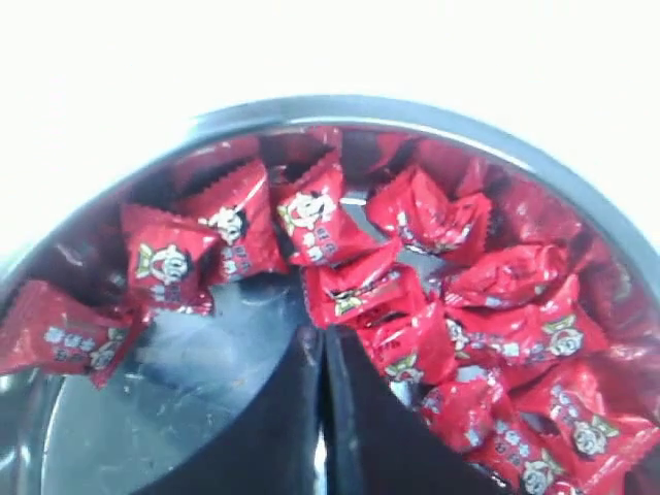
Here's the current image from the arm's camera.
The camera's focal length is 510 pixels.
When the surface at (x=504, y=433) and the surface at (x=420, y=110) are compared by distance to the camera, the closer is the surface at (x=420, y=110).
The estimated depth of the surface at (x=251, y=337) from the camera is 173 millimeters.
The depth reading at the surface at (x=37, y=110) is 165 millimeters.
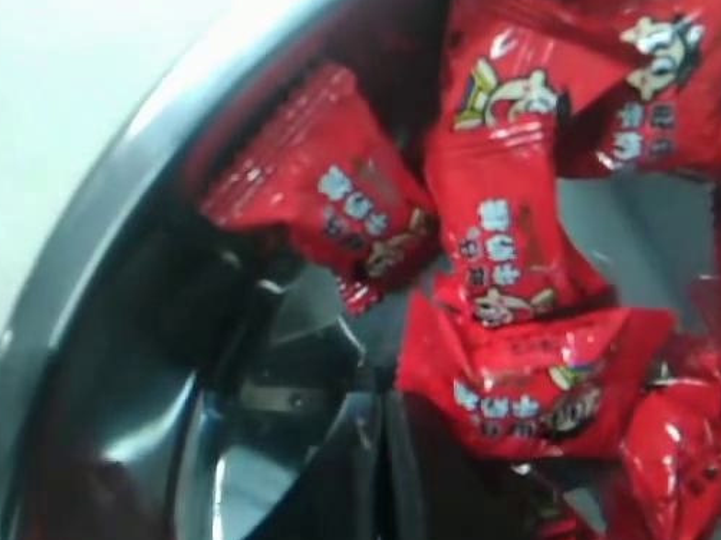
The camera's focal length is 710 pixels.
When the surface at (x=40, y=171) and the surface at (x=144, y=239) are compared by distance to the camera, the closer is the surface at (x=144, y=239).
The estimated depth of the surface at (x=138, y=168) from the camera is 94 millimeters.
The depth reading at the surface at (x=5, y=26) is 130 millimeters.
